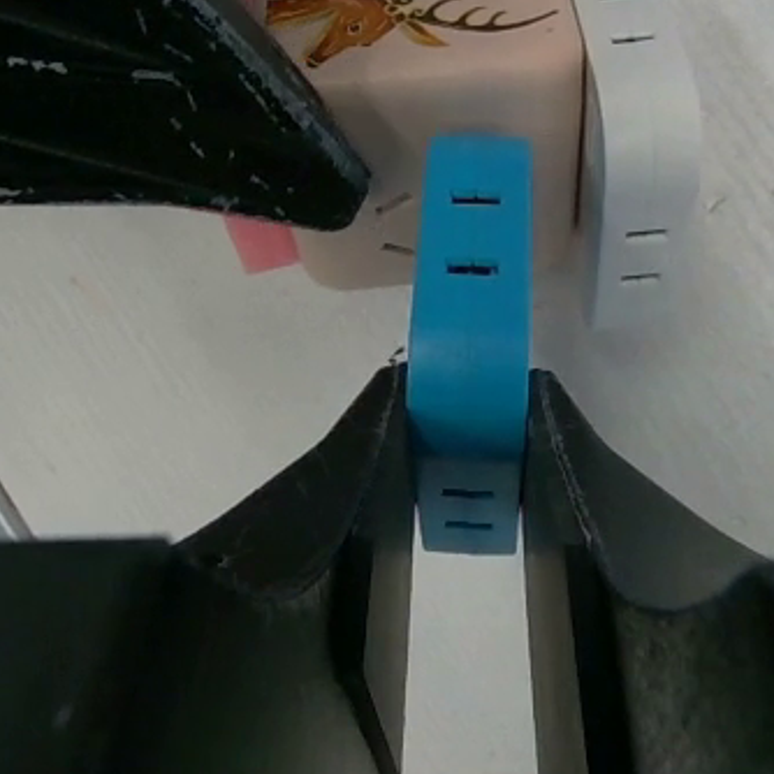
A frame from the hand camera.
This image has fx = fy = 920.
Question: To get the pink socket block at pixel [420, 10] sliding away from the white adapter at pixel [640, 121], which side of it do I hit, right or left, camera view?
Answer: Right.

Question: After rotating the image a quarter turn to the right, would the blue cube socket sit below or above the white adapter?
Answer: Above.

